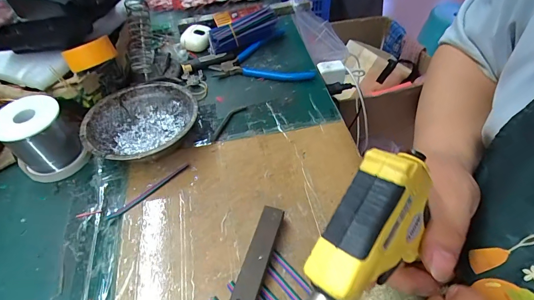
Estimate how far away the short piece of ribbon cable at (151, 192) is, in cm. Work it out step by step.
Edges: (109, 219), (189, 165)
Physical span across the line of sight: about 10.3 cm
Span in pixels = sqrt((189 - 109)^2 + (219 - 165)^2) = 97 px
Focal length: about 320 px
Depth = focal length * physical span / span in pixels = 320 * 10.3 / 97 = 34.0 cm
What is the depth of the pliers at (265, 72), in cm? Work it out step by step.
Edges: (212, 70), (313, 70)
Physical span across the line of sight: about 15.6 cm
Span in pixels = 313 - 212 = 101 px
Depth = focal length * physical span / span in pixels = 320 * 15.6 / 101 = 49.4 cm
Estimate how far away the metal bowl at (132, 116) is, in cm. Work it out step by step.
Edges: (80, 139), (198, 106)
Physical span across the line of sight: about 14.4 cm
Span in pixels = sqrt((198 - 80)^2 + (139 - 106)^2) = 123 px
Depth = focal length * physical span / span in pixels = 320 * 14.4 / 123 = 37.5 cm
